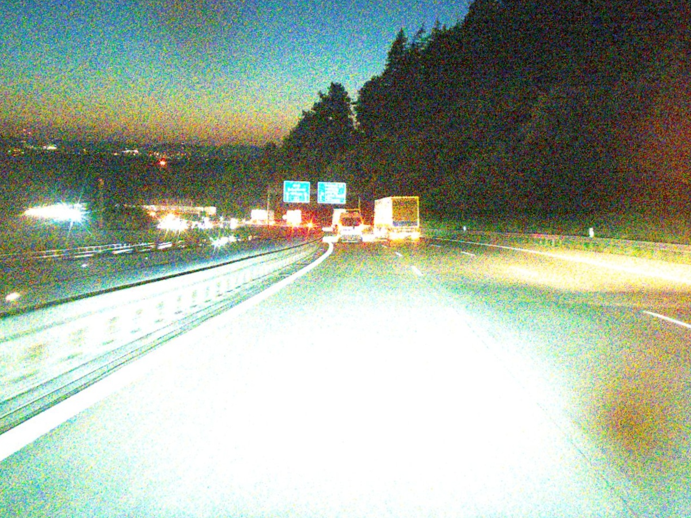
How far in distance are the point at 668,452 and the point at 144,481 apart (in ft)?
11.7

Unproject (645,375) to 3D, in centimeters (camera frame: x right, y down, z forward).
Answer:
(322, 119, 987)

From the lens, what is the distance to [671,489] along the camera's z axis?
18.3 feet

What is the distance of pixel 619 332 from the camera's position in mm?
13690

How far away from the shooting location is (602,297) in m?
20.8

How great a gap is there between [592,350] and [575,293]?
10.3 meters

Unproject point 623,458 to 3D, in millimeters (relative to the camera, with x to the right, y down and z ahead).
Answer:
(1881, 1289, 6260)

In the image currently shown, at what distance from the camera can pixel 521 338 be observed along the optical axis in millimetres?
13236

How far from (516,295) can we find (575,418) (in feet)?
45.0

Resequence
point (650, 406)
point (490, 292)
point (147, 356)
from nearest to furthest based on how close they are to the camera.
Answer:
point (650, 406) < point (147, 356) < point (490, 292)

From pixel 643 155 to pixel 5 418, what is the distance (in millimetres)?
65009

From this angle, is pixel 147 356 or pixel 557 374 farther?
pixel 147 356

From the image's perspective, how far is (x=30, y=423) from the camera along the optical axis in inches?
284

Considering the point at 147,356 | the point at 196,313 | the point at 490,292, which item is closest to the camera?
the point at 147,356

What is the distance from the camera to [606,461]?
6.19m

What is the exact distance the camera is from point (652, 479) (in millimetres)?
5777

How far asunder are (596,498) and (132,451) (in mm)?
3104

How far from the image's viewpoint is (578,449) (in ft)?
21.5

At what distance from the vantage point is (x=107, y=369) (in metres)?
10.2

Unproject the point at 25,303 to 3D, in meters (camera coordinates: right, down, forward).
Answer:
(-2.85, 0.37, 8.46)

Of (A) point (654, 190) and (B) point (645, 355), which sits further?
(A) point (654, 190)

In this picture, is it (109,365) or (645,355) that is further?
(645,355)

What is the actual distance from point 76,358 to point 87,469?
15.6 ft
